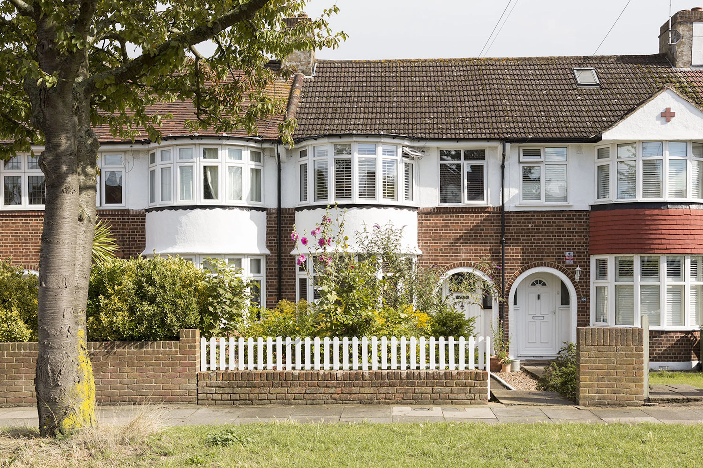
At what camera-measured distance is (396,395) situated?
10.6m

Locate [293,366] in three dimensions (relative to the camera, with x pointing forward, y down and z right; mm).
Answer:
(10883, 2176, -952)

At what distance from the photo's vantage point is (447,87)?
19.0 metres

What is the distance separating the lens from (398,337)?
11.3 meters

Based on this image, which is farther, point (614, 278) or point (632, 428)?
point (614, 278)

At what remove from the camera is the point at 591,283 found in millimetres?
16875

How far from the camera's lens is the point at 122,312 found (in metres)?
10.8

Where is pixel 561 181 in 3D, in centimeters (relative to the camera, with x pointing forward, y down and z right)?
(1720, -138, 545)

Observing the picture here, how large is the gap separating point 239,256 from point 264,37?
745 cm

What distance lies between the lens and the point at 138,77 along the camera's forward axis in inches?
357

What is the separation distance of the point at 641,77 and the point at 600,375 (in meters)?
11.9

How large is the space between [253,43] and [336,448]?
20.3 ft

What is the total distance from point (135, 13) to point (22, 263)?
1027cm

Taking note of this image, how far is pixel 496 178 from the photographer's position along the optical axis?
17234 millimetres

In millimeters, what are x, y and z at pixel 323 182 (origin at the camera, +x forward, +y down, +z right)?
(16656, -1286, -693)

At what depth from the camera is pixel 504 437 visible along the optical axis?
8109mm

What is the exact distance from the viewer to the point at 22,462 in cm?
696

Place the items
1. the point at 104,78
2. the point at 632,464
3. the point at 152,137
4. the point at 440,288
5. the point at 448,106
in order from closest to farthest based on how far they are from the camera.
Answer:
the point at 632,464 → the point at 104,78 → the point at 152,137 → the point at 440,288 → the point at 448,106

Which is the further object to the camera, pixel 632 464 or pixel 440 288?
pixel 440 288

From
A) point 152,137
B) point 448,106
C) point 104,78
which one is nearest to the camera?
point 104,78

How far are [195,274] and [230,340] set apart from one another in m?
1.45

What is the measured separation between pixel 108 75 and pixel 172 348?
460 cm

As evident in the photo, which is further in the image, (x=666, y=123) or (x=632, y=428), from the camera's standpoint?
(x=666, y=123)
